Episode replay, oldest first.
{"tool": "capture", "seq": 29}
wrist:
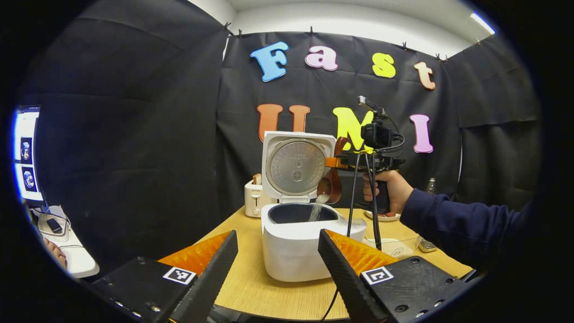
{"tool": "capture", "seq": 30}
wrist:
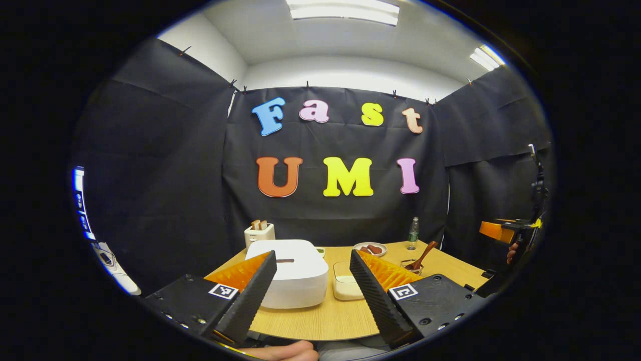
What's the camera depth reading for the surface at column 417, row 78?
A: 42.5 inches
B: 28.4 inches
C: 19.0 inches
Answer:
A: 42.5 inches
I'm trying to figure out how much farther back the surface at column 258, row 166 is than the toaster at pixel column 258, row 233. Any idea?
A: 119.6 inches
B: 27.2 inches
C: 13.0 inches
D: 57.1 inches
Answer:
C: 13.0 inches
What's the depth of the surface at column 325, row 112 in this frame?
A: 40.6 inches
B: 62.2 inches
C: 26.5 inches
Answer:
A: 40.6 inches
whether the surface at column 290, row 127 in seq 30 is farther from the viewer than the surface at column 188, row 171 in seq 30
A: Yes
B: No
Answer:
A: Yes
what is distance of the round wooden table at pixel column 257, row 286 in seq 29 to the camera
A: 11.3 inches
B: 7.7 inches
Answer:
A: 11.3 inches
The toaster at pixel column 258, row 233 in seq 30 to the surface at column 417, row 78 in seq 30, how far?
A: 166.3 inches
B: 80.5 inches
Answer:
B: 80.5 inches
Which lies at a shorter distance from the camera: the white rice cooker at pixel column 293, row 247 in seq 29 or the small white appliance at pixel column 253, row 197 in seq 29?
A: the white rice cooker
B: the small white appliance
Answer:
A: the white rice cooker
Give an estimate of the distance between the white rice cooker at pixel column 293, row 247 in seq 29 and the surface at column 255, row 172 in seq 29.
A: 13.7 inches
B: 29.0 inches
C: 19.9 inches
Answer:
B: 29.0 inches
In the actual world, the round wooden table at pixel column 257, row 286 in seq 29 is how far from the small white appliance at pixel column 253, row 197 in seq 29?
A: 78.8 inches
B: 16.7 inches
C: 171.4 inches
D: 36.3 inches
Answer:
B: 16.7 inches
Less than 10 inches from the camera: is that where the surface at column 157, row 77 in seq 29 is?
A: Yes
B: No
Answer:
B: No
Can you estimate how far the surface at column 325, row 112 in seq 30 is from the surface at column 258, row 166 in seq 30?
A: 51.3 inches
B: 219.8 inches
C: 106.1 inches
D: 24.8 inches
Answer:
D: 24.8 inches
